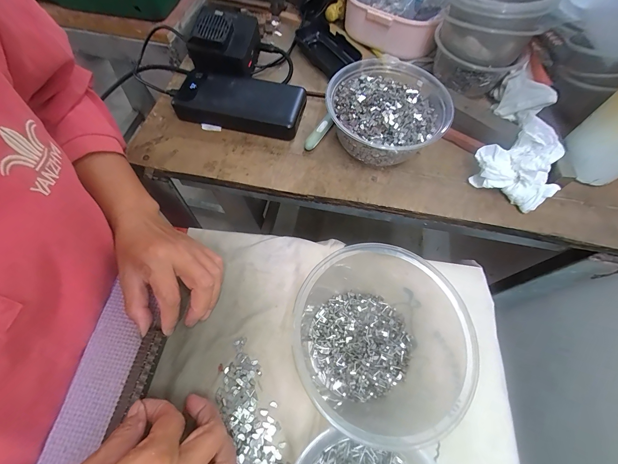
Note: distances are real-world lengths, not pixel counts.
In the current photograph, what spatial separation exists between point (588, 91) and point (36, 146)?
0.542 m

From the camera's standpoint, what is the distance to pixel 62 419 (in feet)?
0.812

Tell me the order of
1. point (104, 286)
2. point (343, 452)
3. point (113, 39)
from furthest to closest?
1. point (113, 39)
2. point (104, 286)
3. point (343, 452)

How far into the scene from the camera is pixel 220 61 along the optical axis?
0.369 meters

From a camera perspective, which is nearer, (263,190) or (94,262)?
(94,262)

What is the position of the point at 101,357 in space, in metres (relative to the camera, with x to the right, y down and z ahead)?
(-0.194, 0.117, 0.271)

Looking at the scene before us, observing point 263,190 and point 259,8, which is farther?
point 259,8

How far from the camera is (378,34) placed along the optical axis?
16.63 inches

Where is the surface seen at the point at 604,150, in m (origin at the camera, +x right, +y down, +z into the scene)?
(0.312, -0.086, 0.304)

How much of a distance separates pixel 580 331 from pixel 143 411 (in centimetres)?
53.4

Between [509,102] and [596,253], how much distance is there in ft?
0.682

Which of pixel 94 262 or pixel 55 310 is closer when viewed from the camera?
pixel 55 310

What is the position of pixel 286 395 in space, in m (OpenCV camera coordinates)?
(-0.020, 0.146, 0.259)

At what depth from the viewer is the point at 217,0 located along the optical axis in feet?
1.536

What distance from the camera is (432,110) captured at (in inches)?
12.88

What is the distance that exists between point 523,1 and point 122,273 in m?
0.465

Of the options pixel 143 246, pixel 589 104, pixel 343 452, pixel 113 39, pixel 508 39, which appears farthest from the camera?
pixel 113 39

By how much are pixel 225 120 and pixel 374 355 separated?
0.313 meters

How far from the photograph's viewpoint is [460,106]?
0.357 metres

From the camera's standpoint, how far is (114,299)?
0.294 m

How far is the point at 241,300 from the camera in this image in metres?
0.296

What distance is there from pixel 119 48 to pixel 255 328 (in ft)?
2.020

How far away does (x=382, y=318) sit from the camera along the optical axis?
0.290 metres
